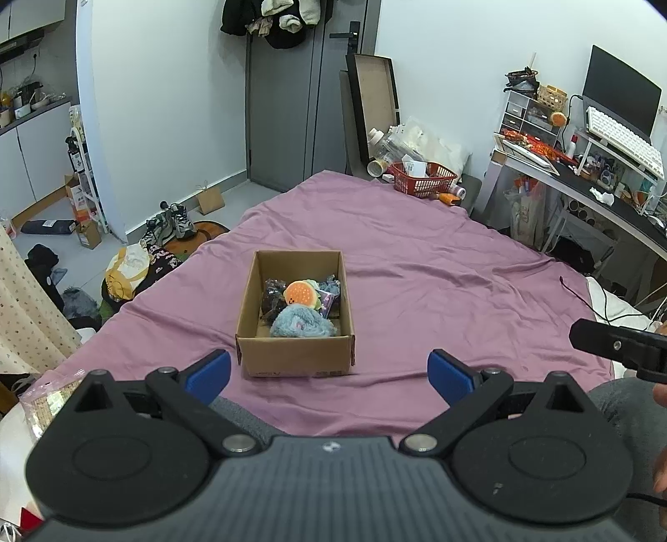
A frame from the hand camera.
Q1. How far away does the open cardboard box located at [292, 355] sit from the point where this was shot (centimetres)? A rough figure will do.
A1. The depth is 40 cm.

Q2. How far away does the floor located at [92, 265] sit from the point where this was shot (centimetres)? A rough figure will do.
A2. The depth is 118 cm.

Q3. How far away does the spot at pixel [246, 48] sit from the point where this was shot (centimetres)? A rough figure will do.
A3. The depth is 135 cm.

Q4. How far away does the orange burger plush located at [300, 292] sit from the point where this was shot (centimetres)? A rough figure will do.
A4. The depth is 48 cm.

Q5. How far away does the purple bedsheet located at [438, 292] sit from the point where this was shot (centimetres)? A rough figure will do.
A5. The depth is 59 cm.

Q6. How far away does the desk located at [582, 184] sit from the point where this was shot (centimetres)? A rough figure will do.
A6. The depth is 68 cm.

